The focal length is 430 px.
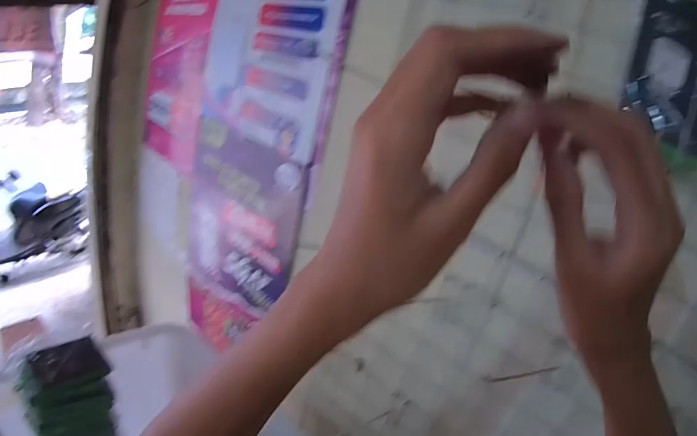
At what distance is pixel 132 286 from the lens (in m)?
1.48

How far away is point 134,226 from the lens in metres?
1.36

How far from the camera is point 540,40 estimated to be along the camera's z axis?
127mm

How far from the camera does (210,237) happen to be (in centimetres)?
100.6

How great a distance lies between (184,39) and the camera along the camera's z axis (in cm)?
99.5

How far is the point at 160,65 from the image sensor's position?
1108 mm

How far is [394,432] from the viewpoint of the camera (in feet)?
2.28

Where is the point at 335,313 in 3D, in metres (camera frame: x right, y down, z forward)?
(-0.006, 0.040, 0.177)

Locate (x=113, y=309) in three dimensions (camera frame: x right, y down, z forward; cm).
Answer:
(-92.6, 34.5, 148.1)

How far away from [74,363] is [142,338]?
0.20 metres

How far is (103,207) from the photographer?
131.9 cm

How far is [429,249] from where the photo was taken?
0.15 metres

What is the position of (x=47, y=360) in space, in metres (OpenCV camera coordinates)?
(-0.542, 0.241, 0.599)
